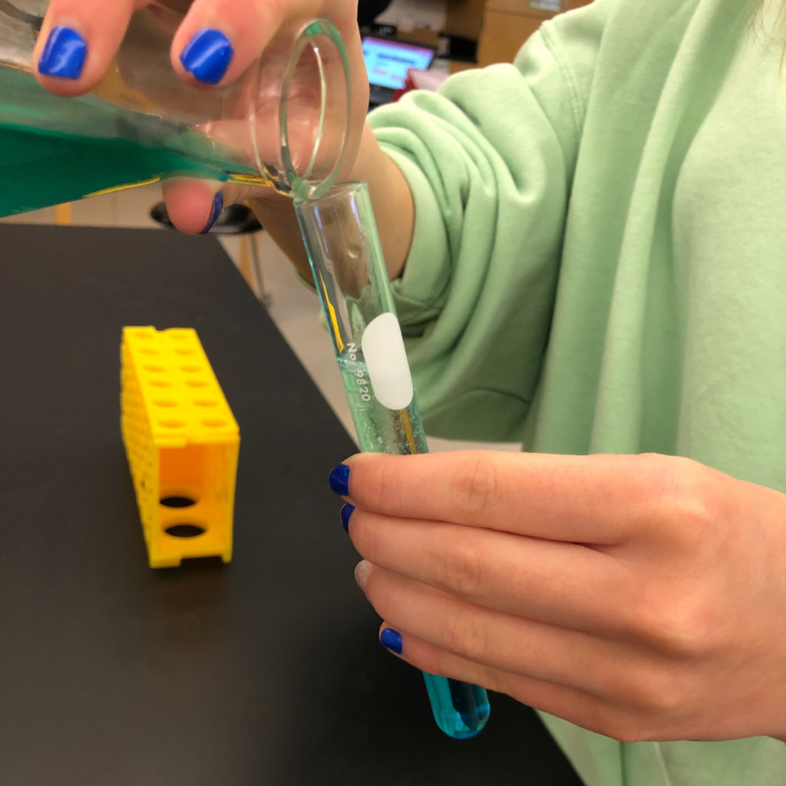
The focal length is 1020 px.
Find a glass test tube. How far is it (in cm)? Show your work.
Position in the image: (378, 371)
Endpoints: (330, 191), (464, 738)
Apparent span = √((464 − 330)² + (738 − 191)²) = 563 px
Actual span ≈ 14.5 cm
Depth = focal length × actual span / apparent span = 1020 × 14.5 / 563 = 26.3 cm
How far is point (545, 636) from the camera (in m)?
0.255
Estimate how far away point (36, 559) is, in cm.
29.1
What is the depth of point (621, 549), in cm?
25.1
